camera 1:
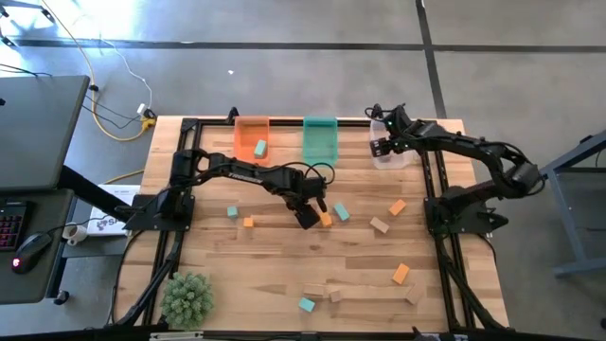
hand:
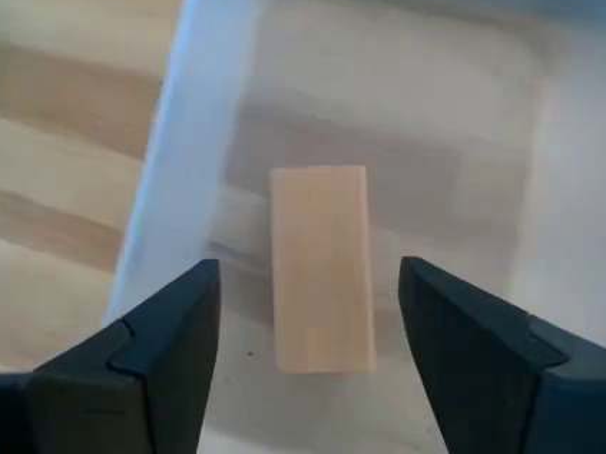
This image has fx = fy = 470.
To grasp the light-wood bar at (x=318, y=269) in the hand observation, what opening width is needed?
30 mm
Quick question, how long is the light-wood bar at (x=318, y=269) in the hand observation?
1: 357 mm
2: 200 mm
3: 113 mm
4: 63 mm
4
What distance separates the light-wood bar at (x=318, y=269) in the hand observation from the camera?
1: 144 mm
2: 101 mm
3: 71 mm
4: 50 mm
1
